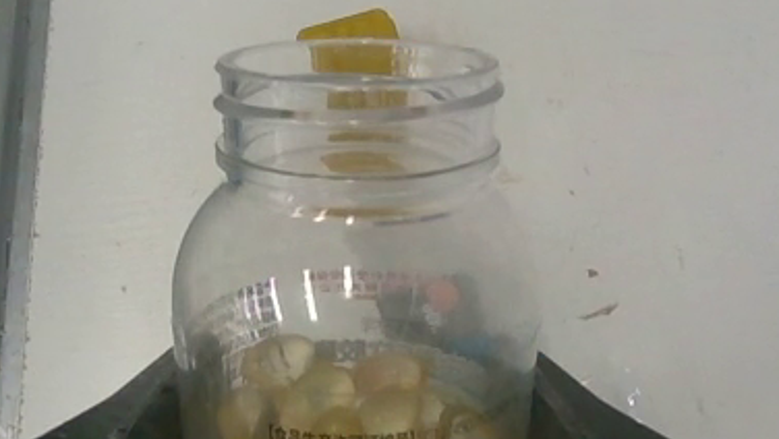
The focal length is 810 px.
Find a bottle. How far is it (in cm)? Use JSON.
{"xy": [355, 307], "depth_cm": 9.3}
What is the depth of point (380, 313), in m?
0.09
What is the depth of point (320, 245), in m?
0.09
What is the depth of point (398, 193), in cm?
9.0
